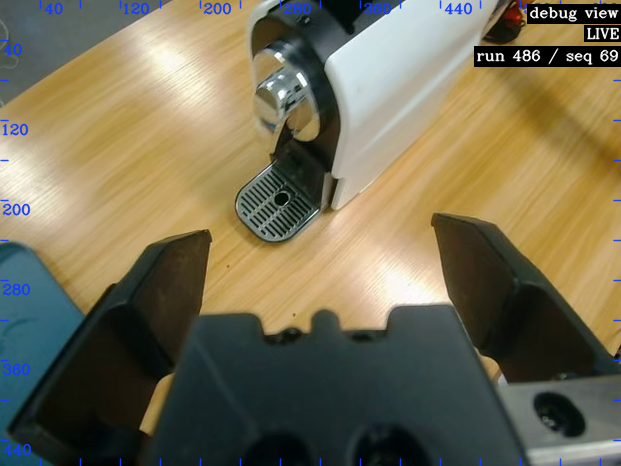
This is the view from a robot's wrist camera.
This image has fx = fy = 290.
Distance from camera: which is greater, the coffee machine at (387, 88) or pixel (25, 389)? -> pixel (25, 389)
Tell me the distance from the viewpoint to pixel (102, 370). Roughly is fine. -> 7 cm
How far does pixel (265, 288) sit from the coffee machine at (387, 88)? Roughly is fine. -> 24 cm
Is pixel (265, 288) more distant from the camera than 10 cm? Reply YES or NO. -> YES
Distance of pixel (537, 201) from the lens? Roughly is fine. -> 40 cm
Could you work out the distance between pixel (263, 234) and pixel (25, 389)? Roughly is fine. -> 30 cm
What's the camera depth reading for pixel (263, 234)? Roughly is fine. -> 33 cm
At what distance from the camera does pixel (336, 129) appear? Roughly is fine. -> 21 cm
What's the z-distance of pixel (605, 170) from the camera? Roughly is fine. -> 42 cm
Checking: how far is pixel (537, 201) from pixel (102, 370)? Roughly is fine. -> 50 cm
